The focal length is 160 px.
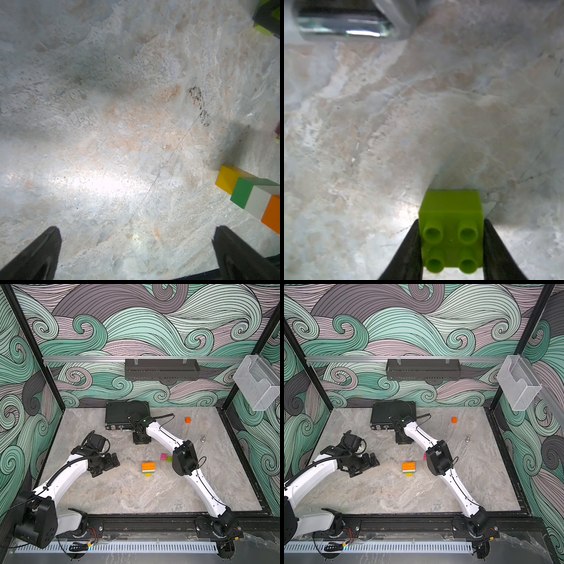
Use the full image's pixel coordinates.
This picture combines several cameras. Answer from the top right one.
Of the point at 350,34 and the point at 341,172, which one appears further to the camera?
the point at 341,172

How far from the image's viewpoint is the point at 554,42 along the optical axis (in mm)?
66

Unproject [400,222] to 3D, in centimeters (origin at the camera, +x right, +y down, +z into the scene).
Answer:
(-1.4, 4.8, 10.3)

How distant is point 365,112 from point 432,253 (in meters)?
0.076

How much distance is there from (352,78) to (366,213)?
0.076 metres

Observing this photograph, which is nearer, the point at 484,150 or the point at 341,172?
the point at 484,150

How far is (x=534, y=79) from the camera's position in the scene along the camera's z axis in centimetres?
7.1

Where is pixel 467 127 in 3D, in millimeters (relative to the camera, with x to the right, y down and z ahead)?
(24, -6, 83)

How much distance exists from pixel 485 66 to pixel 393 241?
0.370ft

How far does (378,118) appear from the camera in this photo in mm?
92

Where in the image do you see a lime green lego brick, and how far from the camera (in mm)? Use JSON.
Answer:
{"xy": [451, 232], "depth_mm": 76}

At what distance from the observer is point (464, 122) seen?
0.271 feet

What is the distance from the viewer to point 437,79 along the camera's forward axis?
0.081m

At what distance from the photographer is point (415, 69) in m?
0.082

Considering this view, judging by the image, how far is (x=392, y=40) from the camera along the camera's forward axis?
7.8 cm

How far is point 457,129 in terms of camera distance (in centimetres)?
8.4
